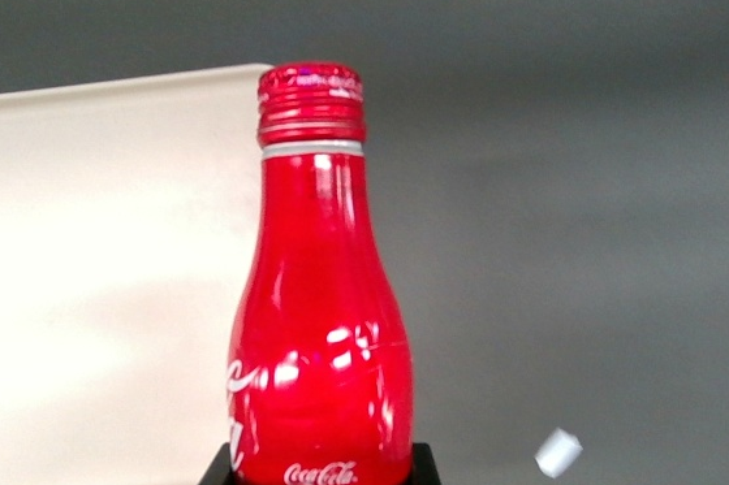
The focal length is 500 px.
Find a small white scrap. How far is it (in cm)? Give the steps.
Position in the image: (557, 454)
Endpoints: (542, 472), (572, 435)
Apparent span = √((572 - 542)² + (472 - 435)²) = 48 px
True span ≈ 3.4 cm
Depth = focal length · true span / apparent span = 500 · 3.4 / 48 = 35.4 cm
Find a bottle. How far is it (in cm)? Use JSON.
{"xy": [319, 359], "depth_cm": 11.7}
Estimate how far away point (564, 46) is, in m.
0.293
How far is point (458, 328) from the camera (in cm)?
32.8
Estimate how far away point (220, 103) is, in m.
0.297
